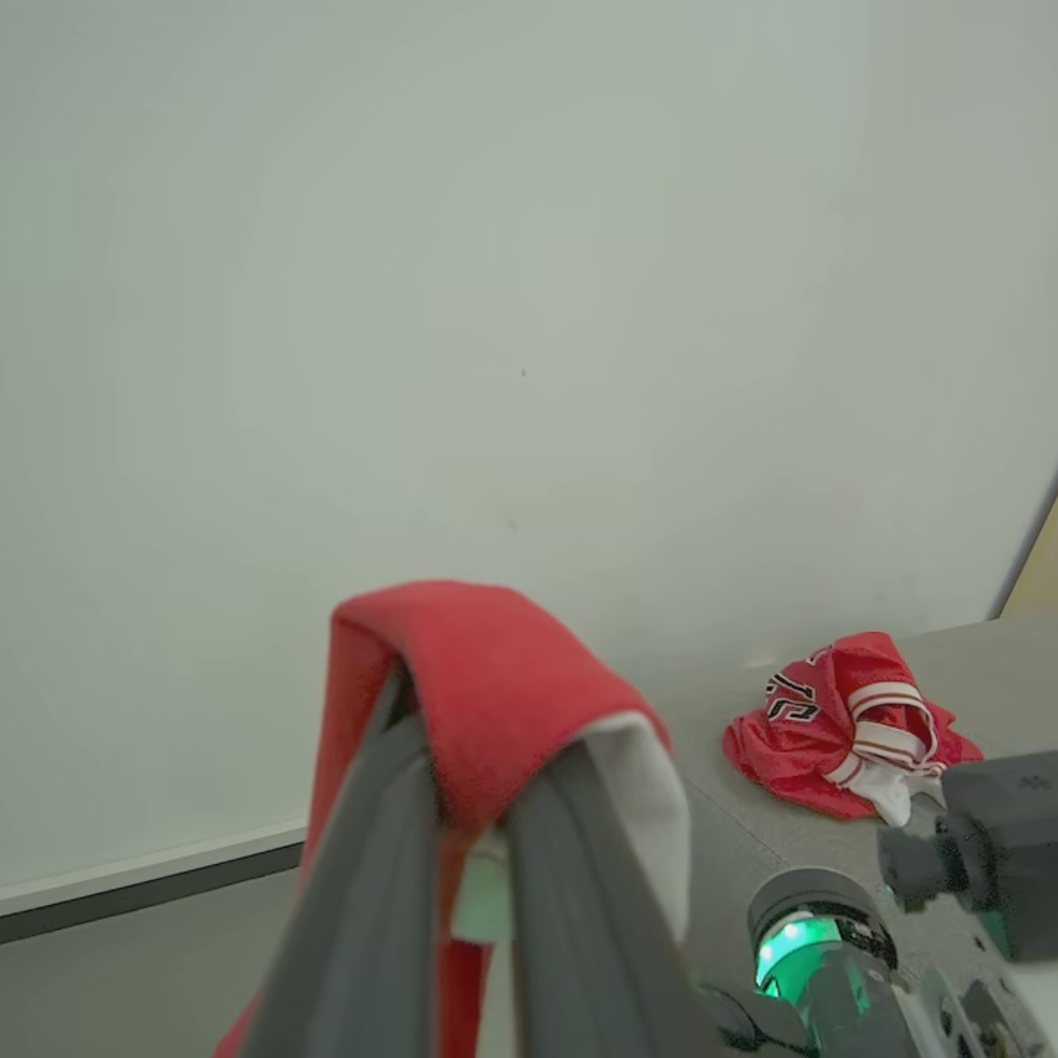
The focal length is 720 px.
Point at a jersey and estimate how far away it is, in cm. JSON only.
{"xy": [839, 725], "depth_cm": 55.3}
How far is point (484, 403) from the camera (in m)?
0.73
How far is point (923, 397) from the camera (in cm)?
111.9
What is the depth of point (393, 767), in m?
0.08
